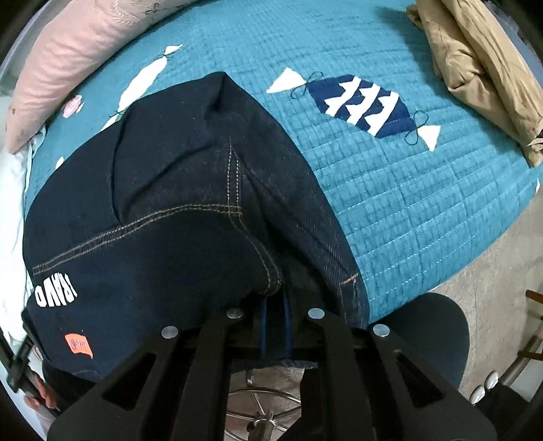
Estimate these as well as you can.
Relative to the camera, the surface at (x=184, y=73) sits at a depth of 200 mm.
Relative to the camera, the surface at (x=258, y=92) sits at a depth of 178 mm.
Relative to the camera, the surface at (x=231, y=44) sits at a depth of 196 mm.
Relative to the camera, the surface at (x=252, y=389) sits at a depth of 419 mm.
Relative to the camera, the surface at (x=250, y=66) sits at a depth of 186 mm.
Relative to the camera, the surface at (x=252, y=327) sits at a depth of 75 mm.
